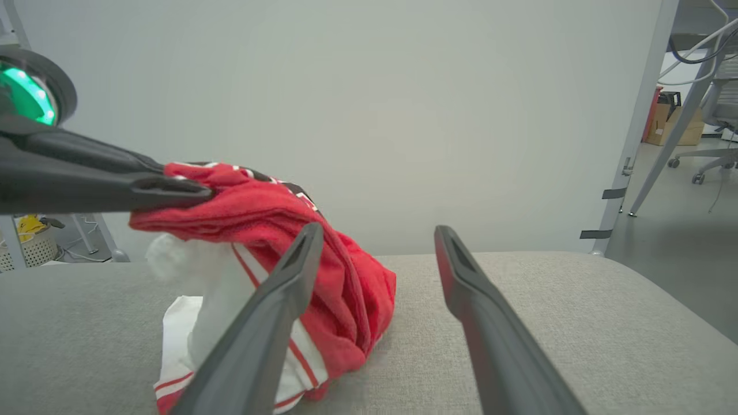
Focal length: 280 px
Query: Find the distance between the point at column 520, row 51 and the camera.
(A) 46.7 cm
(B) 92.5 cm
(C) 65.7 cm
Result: A
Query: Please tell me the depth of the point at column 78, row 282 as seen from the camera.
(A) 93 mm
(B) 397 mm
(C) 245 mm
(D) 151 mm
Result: B
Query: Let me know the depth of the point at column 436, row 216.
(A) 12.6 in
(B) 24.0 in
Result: B
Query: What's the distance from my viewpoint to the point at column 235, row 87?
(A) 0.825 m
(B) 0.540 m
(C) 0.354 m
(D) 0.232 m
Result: B
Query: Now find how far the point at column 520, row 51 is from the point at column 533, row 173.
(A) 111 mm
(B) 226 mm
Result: B
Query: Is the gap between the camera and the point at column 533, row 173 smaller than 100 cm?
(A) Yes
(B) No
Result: A
